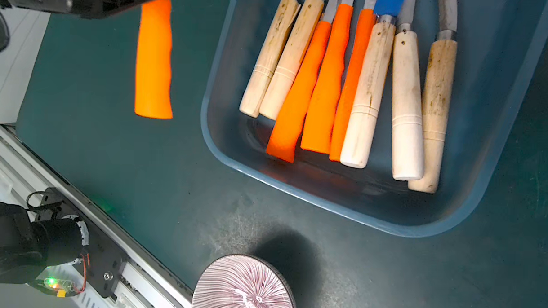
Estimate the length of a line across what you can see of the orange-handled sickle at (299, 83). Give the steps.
Actual size ≈ 14.0 cm
Endpoints: (279, 157), (317, 24)
Size in the image = √((317 − 279)² + (157 − 24)²) = 138 px
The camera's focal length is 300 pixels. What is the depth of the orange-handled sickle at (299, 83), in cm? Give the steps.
Depth = focal length × actual size ÷ size in the image = 300 × 14.0 ÷ 138 = 30.4 cm
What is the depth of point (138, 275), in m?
0.424
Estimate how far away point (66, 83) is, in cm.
51.6
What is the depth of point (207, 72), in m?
0.401
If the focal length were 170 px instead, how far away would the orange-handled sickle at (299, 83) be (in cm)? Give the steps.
Depth = focal length × actual size ÷ size in the image = 170 × 14.0 ÷ 138 = 17.2 cm
